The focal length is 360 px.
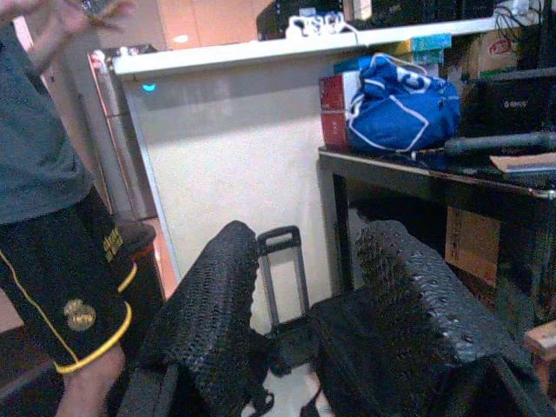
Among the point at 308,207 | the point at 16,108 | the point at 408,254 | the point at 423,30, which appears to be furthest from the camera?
the point at 308,207

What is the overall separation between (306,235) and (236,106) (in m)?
0.458

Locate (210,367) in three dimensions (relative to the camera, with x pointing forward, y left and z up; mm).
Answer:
(60, 12, -27)

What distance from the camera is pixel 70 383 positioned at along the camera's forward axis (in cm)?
64.1

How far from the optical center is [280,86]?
40.67 inches

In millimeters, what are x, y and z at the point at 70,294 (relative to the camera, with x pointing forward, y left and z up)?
(606, 363, -151)

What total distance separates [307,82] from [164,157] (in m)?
0.472

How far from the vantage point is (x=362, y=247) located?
99mm

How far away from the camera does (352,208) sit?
1163 mm

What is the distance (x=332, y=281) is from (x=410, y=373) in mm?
1186

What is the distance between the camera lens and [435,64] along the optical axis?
1020mm

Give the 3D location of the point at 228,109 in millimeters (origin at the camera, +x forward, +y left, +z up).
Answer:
(998, 151, 273)

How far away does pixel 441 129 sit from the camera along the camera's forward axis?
822 mm

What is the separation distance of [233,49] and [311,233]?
0.601 meters

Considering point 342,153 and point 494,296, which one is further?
point 342,153

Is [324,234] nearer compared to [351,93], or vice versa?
[351,93]

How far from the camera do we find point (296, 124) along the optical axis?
1.070m

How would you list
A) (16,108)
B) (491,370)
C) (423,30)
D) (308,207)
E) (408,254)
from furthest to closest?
(308,207)
(423,30)
(16,108)
(408,254)
(491,370)

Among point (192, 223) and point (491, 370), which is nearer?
point (491, 370)

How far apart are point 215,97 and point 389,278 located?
979 millimetres

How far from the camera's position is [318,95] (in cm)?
107.9

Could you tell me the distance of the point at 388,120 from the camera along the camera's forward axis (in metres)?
0.826

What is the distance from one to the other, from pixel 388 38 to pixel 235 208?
0.624 metres
